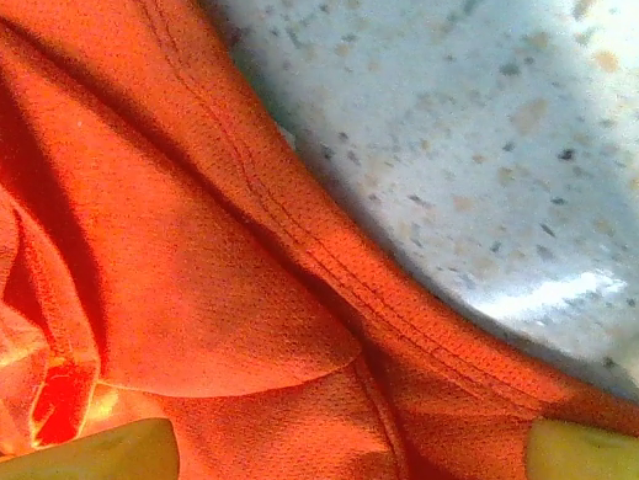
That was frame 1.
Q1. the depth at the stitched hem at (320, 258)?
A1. 9.4cm

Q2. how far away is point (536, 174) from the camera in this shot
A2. 6.8cm

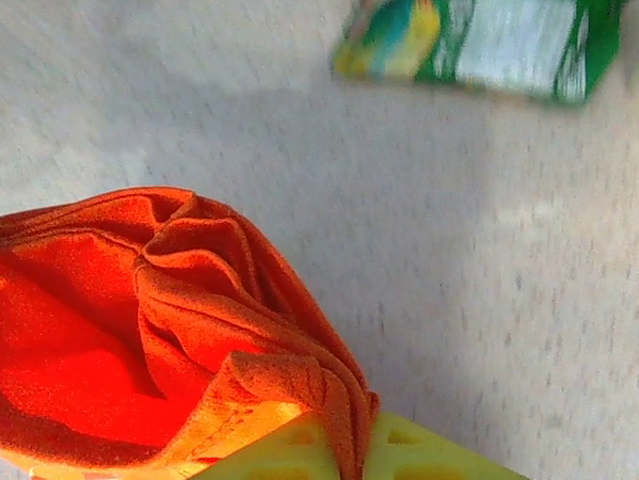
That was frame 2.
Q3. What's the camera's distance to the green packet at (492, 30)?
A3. 28.4cm

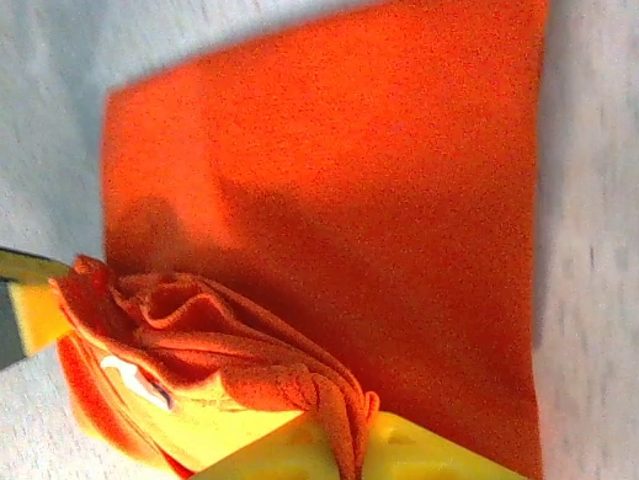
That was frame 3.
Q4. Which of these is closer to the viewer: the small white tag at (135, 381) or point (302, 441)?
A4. point (302, 441)

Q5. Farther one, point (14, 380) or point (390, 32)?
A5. point (14, 380)

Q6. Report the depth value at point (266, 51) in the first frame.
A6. 8.4cm

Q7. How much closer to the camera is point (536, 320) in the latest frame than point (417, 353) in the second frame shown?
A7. 12.2cm

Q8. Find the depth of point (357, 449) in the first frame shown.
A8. 9.9cm

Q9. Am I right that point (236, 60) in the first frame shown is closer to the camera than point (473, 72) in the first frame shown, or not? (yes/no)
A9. no

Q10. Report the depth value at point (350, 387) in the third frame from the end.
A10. 9.8cm

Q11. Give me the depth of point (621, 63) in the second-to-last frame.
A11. 27.7cm

